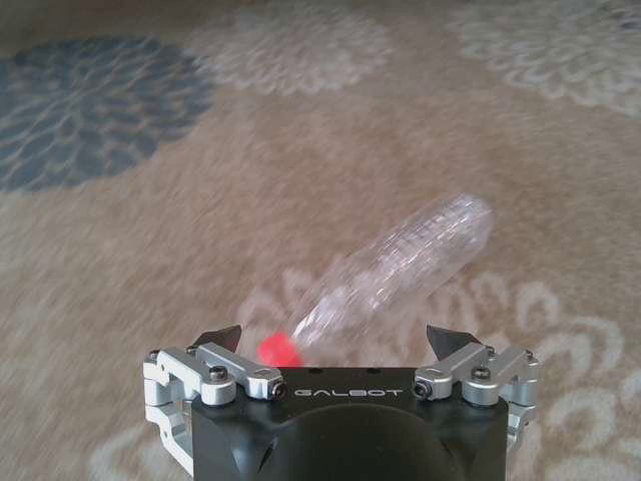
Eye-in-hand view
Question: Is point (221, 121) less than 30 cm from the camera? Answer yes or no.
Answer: no

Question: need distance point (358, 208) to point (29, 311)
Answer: Around 31.5 cm, point to point.

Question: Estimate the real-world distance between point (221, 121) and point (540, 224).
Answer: They're about 39.3 cm apart.

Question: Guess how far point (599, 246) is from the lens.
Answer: About 38.4 cm.

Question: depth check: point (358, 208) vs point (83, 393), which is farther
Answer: I'd go with point (358, 208).

